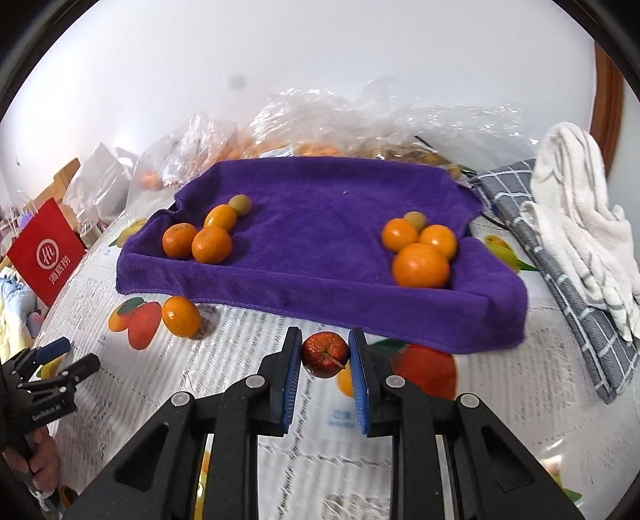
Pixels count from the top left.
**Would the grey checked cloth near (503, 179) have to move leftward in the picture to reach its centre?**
yes

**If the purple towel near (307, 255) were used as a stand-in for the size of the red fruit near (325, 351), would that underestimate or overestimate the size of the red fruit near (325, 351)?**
overestimate

